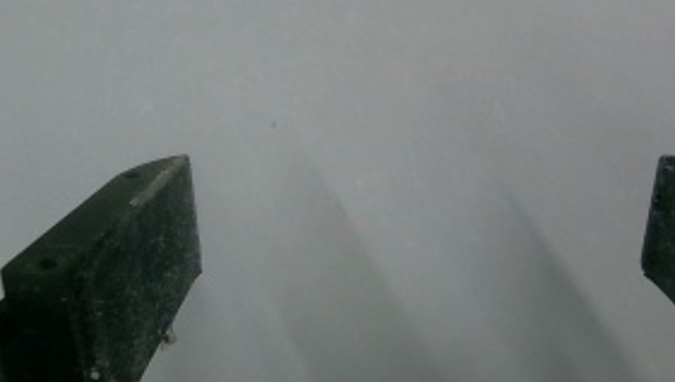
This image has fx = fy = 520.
1. Relative to pixel column 18, row 239, how far back does pixel column 8, row 32 sit?
Roughly 0.025 m.
2. Can you tell how far pixel column 541, row 178 is from the camera?
Roughly 0.128 m.
3. What is the distance between the camera and pixel column 243, row 356?
Roughly 0.119 m.
4. Depth to pixel column 284, row 10, please.
Roughly 0.154 m.
5. Camera distance of pixel column 243, row 25?
Roughly 0.153 m.
